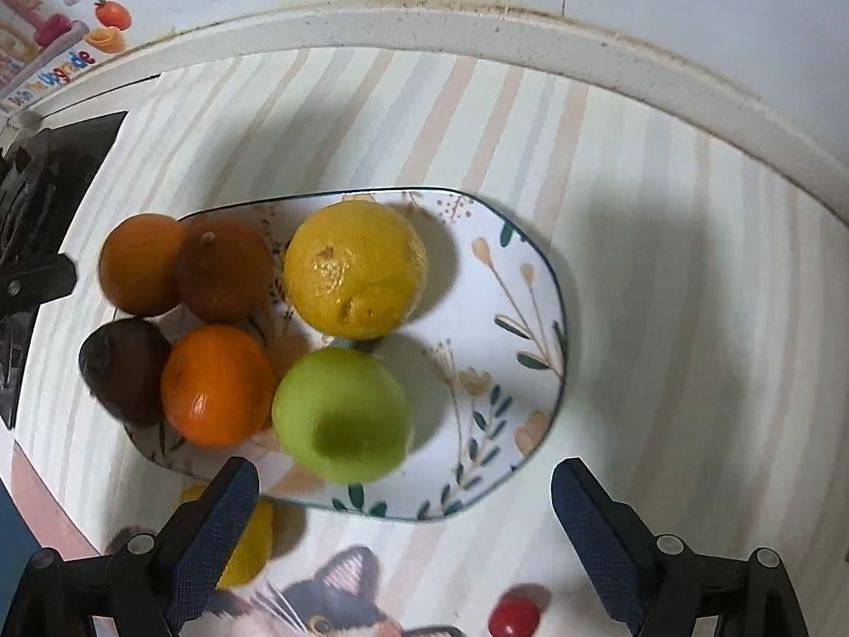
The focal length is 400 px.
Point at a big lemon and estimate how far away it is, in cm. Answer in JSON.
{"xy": [355, 268], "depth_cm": 14.8}
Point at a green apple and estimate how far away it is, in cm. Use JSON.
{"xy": [343, 415], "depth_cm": 14.7}
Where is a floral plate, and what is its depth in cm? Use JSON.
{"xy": [525, 329], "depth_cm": 17.7}
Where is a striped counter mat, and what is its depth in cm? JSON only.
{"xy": [694, 303], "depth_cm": 17.5}
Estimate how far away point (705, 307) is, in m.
0.173
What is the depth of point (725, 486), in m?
0.156
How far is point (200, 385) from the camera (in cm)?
16.4
